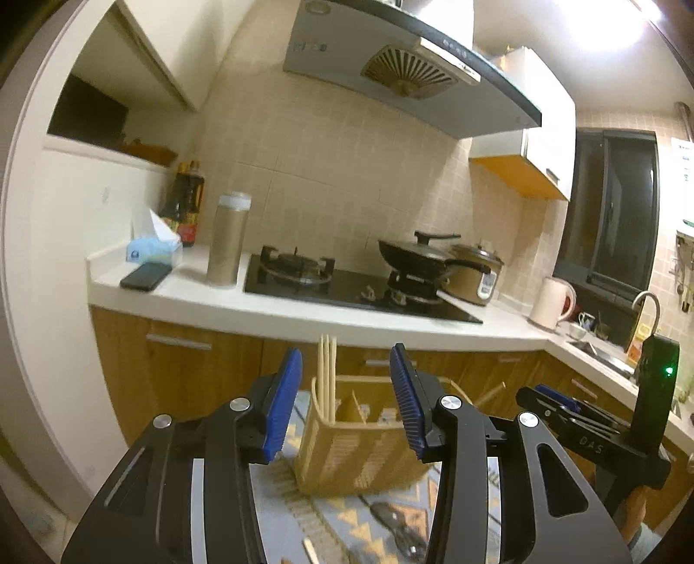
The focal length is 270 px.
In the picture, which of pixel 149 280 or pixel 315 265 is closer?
pixel 149 280

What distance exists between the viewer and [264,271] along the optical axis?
0.722 meters

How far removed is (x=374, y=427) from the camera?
21.9 cm

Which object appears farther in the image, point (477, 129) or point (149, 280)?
point (477, 129)

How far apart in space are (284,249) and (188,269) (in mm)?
492

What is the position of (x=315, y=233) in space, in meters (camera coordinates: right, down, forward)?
(-0.124, -0.218, 1.052)

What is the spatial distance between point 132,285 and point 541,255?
1.787 m

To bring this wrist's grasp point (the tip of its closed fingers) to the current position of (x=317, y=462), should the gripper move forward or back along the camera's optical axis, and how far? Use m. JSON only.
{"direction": "forward", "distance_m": 0.099}

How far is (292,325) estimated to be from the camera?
49.6 centimetres

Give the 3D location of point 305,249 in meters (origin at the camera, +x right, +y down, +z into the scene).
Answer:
(-0.168, -0.156, 1.058)

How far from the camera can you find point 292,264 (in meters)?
0.756

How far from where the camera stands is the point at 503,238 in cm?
136.8

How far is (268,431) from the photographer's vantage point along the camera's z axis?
7.2 cm

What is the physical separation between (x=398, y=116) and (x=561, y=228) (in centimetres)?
121.9

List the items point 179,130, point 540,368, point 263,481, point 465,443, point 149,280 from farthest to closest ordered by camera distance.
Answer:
point 540,368
point 179,130
point 149,280
point 263,481
point 465,443

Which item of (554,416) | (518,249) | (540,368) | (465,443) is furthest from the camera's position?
(518,249)

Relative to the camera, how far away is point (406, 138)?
40.61 inches

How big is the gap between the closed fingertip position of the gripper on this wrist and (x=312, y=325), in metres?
0.387

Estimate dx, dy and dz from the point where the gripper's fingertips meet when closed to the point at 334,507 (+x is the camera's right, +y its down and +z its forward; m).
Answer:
(-0.015, 0.227, 0.109)

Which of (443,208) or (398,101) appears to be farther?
(443,208)

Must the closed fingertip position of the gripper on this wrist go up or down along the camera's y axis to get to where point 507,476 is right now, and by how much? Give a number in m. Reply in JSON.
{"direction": "down", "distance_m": 0.023}

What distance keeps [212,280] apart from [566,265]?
1891mm

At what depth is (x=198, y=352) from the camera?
1.518 feet

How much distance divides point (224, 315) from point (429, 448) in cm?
45.6

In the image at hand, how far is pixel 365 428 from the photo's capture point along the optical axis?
0.216 metres

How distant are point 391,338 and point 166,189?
83.5cm

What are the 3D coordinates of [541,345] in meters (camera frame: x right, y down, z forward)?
(0.770, 0.226, 0.837)
